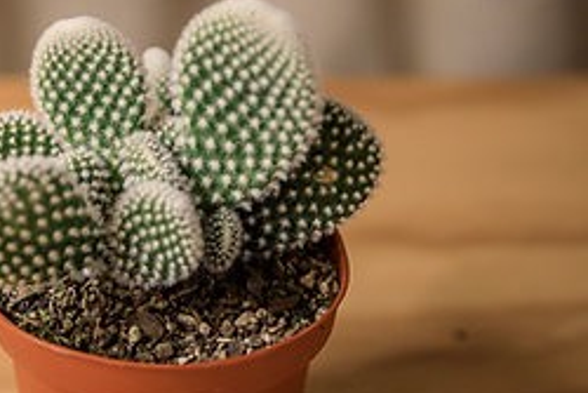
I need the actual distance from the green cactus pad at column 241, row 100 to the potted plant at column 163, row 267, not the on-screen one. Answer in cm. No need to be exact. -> 4 centimetres
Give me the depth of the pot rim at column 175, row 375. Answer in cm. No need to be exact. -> 46 centimetres
